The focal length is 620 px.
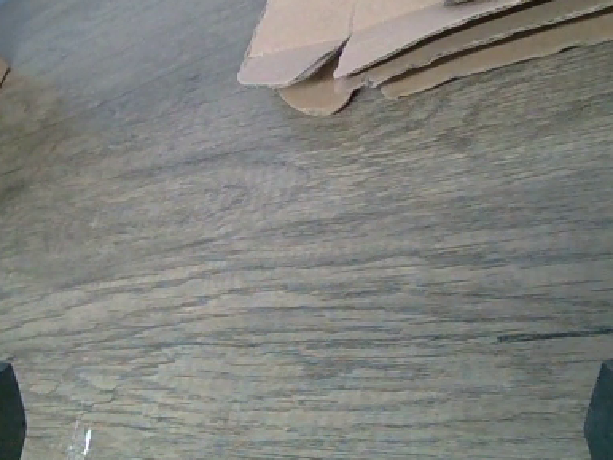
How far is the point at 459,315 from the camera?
205 mm

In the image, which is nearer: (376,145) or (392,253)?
(392,253)

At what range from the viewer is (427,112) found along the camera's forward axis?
249 millimetres

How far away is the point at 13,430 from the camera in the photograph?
0.314 feet

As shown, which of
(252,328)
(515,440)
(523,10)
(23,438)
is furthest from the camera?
(252,328)

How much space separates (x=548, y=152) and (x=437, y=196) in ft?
0.137

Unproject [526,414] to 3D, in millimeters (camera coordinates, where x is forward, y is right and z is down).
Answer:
(182, 62, 52)

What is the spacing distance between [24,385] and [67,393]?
0.040 metres

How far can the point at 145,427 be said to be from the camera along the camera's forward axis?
26.5cm

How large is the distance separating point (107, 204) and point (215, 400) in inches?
6.18

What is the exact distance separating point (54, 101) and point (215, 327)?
288 millimetres

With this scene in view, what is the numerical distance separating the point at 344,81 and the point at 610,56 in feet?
0.315

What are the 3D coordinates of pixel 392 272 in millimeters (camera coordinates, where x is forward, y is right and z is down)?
(227, 31, 15)

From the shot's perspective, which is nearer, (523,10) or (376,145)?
(523,10)

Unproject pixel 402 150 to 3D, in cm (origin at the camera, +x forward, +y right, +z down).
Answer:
(24.8, 3.8, -3.2)

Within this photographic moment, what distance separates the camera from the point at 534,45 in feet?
0.707

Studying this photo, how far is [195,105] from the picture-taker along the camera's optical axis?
1.146ft

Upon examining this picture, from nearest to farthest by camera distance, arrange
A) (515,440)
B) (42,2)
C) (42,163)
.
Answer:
(515,440) → (42,163) → (42,2)

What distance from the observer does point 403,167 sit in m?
0.244

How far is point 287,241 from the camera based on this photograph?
26.3 centimetres

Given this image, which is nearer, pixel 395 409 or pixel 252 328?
pixel 395 409

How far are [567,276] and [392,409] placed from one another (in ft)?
0.227

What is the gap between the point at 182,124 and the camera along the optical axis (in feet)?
1.141
